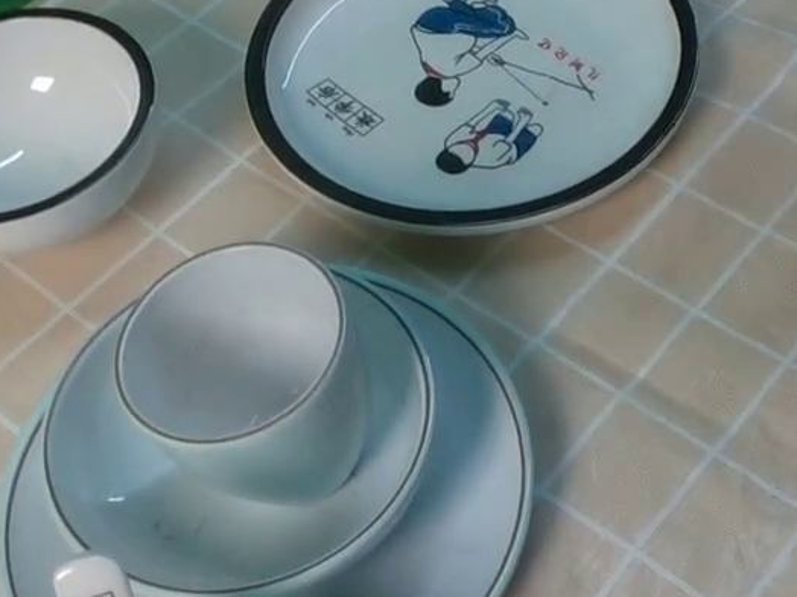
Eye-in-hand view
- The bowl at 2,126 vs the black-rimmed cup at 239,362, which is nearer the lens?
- The closer one is the black-rimmed cup.
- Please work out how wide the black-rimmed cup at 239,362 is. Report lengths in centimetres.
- Just about 7.5 centimetres.
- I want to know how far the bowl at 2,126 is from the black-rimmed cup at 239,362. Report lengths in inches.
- I'd say 8.1 inches.
